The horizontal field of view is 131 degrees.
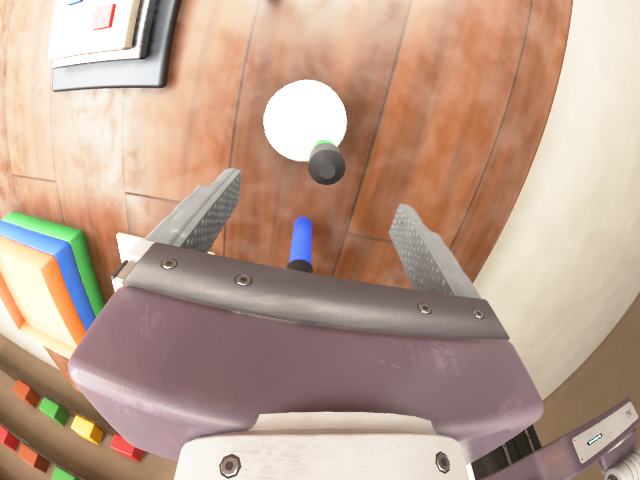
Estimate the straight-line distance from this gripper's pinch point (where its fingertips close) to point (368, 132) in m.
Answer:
0.124

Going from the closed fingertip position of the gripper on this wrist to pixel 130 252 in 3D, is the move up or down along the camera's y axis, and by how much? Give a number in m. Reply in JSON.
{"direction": "down", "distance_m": 0.029}

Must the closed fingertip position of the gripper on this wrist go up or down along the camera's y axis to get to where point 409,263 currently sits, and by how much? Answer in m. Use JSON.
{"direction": "down", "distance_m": 0.038}

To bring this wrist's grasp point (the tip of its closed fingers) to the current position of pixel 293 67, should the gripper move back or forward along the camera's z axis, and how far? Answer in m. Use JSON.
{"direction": "forward", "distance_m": 0.044}

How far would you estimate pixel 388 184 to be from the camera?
0.291 meters

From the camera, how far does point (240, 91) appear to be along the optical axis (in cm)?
23.8

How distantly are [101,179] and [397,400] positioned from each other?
1.271ft

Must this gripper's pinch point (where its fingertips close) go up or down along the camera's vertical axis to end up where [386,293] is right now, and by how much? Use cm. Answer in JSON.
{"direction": "down", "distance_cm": 4.0}

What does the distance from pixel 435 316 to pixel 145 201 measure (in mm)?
338

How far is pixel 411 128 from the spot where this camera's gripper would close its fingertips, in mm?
149

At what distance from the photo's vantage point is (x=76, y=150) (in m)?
0.251

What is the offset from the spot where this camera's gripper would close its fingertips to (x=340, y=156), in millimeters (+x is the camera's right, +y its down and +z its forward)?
(13, -27, -15)

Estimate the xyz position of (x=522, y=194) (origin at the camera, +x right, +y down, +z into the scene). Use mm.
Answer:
(1066, -240, 1192)

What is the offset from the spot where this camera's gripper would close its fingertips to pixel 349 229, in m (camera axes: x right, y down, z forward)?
(0.034, 0.013, 0.135)

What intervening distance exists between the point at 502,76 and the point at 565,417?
4.843 metres

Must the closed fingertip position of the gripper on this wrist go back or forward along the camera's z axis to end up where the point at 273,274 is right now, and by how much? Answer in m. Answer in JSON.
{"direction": "back", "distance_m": 0.111}

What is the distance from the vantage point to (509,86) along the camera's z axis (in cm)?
22.7

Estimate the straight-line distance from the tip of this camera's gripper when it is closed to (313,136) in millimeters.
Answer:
59

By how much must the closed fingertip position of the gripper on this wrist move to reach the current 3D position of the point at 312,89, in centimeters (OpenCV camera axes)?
(-0.5, -8.6, 0.3)

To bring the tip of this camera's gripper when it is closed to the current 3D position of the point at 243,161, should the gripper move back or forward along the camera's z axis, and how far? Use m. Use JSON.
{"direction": "forward", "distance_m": 0.092}
